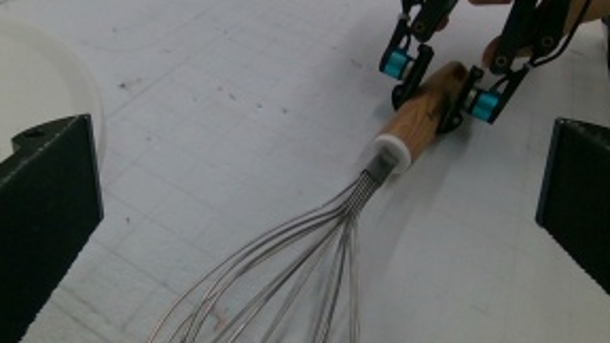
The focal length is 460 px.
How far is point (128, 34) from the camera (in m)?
0.289
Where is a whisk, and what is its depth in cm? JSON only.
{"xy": [259, 318], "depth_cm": 16.4}
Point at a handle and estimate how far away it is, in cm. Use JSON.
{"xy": [405, 136], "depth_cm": 21.7}
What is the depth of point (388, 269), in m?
0.188
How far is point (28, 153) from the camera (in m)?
0.074
